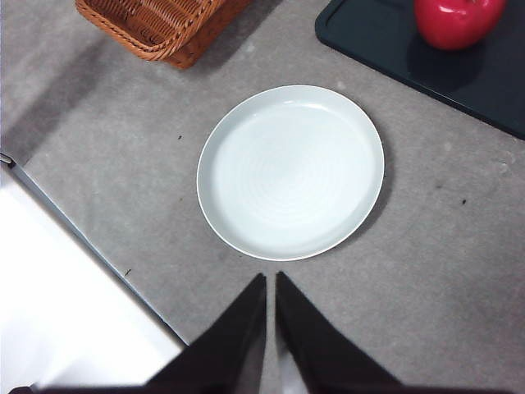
Query: In this image, is the empty plate seen at (291, 171) narrower than 10 centimetres?
Result: no
Query: what is distance of the black tray seen at (394, 49) to the camera
Result: It's roughly 38.9 centimetres from the lens.
